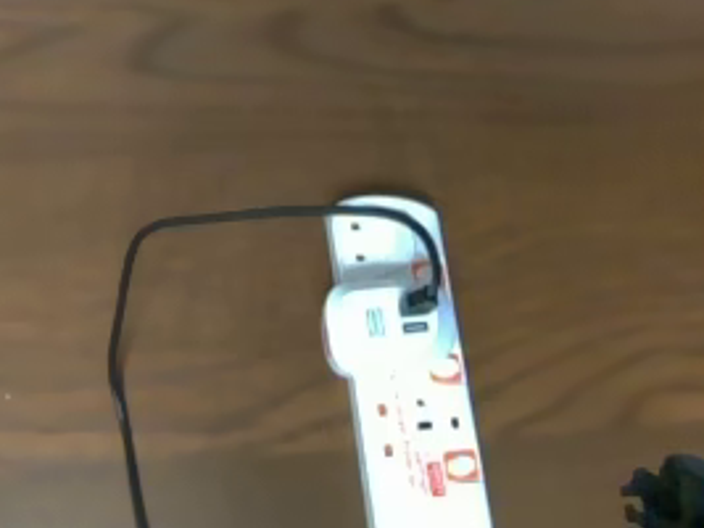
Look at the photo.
In camera coordinates, the spot at (257, 436) has a depth of 0.50 metres.
In camera coordinates, the spot at (272, 223) has a depth of 0.54 metres.
In camera coordinates, the spot at (228, 434) has a depth of 0.50 metres.
In camera coordinates, the spot at (93, 492) has a depth of 0.48 metres.
In camera coordinates, the spot at (649, 99) has a depth of 0.60 metres.
